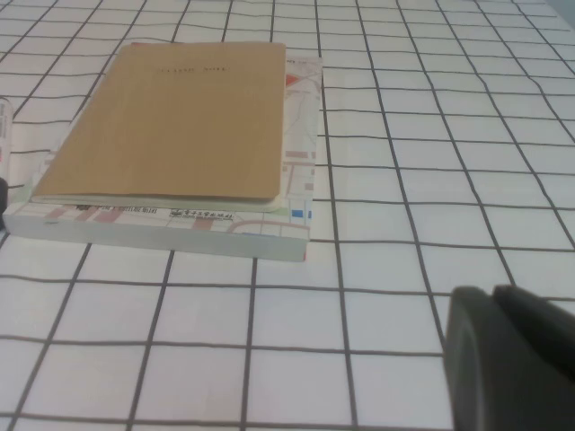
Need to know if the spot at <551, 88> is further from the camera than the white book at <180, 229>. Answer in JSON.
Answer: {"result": true}
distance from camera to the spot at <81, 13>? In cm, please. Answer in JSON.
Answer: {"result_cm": 58.4}
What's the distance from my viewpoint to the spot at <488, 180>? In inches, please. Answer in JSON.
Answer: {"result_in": 15.0}
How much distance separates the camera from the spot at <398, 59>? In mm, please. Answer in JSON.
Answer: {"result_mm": 526}
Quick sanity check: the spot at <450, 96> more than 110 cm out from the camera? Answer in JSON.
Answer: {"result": false}
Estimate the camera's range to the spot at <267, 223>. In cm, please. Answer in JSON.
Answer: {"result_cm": 31.3}
